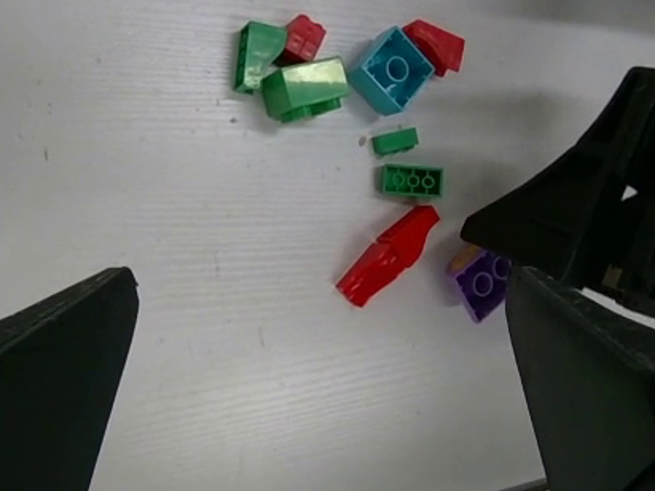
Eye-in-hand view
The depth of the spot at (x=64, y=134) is 27 cm.
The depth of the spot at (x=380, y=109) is 32 cm.
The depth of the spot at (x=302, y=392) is 32 cm.
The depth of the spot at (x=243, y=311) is 31 cm.
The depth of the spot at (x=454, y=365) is 36 cm.
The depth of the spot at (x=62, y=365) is 12 cm.
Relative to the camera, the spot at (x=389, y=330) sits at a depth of 34 cm.
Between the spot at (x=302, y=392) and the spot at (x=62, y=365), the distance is 22 cm.
